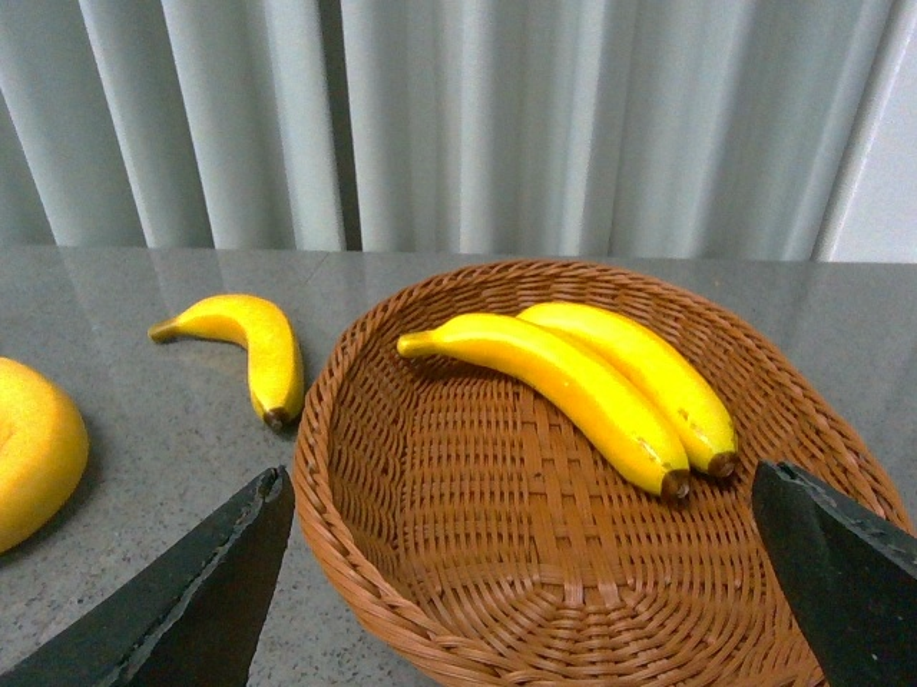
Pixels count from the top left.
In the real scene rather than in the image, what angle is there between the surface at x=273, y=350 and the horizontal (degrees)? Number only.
4
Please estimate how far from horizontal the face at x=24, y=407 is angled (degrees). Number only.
2
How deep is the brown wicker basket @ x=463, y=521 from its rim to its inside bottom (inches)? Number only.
2.2
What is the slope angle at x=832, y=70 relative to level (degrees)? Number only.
88
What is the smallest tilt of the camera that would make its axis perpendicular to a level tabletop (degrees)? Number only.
61
